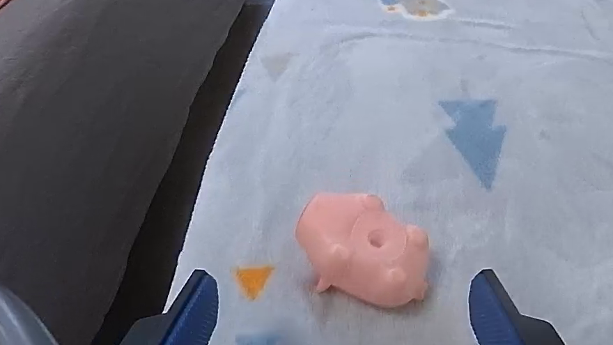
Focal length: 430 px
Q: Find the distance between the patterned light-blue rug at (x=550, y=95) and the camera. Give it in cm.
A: It's roughly 21.5 cm from the lens.
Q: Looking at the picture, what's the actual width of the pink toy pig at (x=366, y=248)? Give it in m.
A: Around 0.047 m across.
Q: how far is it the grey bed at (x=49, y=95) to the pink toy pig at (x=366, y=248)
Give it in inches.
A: It's about 13.2 in.
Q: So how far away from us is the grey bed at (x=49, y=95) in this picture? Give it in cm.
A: It's 31.1 cm away.
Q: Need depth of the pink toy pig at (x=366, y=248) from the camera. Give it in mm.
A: It's roughly 138 mm from the lens.
